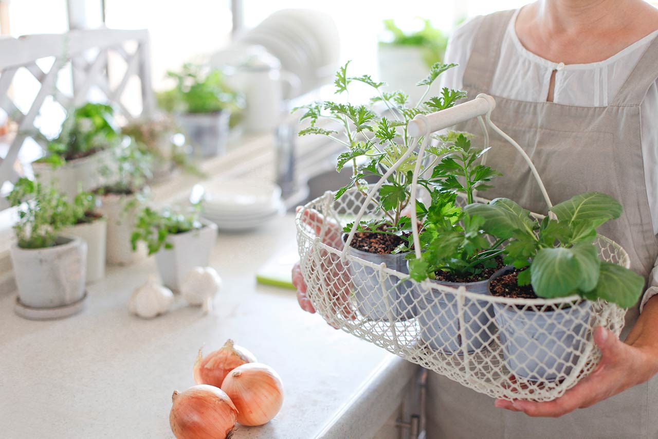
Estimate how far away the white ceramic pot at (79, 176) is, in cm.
129.8
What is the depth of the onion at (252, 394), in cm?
81.1
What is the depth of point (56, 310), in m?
1.098
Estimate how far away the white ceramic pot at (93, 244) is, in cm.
121.6
